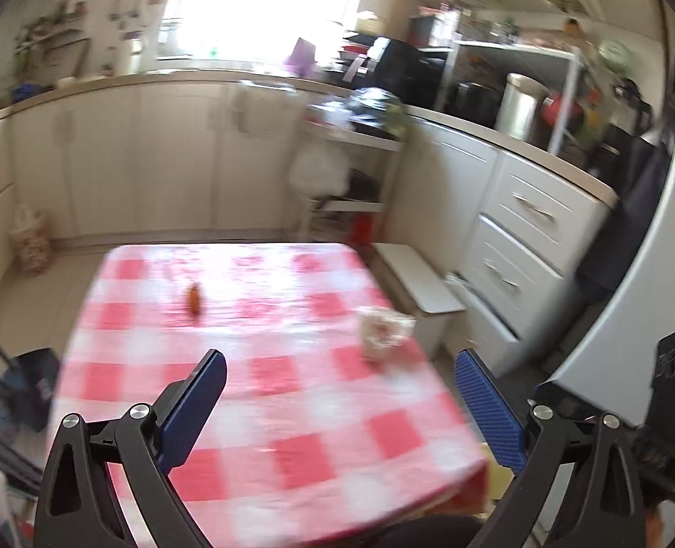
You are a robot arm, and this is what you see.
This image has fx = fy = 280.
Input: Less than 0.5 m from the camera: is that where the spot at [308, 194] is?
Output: No
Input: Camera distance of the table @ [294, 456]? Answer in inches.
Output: I'd say 9.6 in.
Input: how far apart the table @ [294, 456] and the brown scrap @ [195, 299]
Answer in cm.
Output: I'd say 25.8 cm.
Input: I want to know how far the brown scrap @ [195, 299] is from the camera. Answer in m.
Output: Roughly 0.377 m.
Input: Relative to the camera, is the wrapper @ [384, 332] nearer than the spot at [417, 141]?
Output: Yes
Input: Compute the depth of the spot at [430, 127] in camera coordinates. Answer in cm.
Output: Maybe 94.8 cm.
